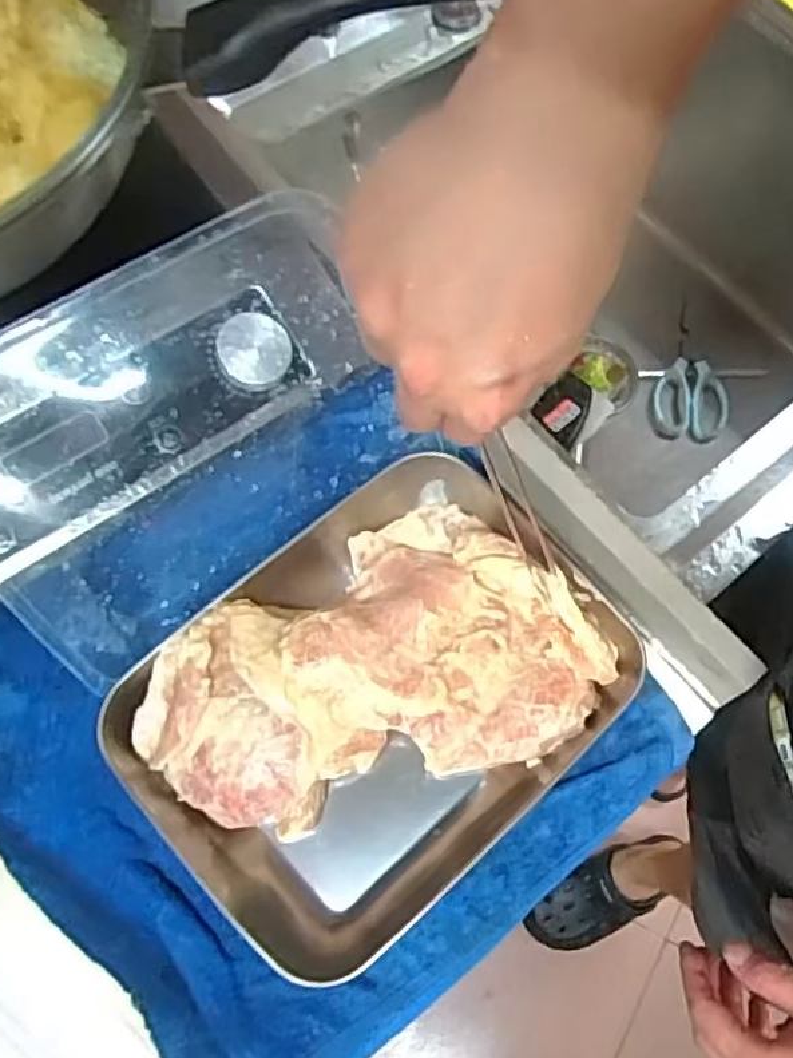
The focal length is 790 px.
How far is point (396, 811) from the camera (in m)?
0.414
